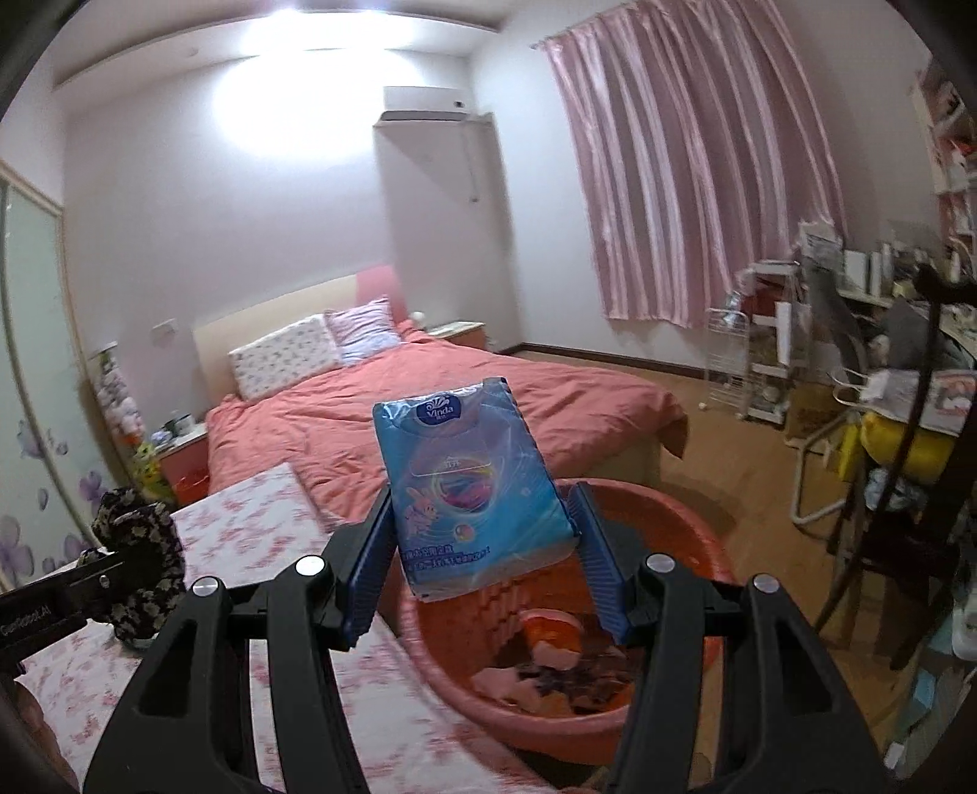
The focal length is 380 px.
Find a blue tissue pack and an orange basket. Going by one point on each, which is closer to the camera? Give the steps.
Blue tissue pack: at (480, 513), depth: about 10.2 cm
Orange basket: at (452, 637), depth: about 30.1 cm
Comparison: 10.2 < 30.1
Answer: blue tissue pack
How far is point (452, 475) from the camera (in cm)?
10.9
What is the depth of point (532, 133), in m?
2.383
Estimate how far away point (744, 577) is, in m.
0.828
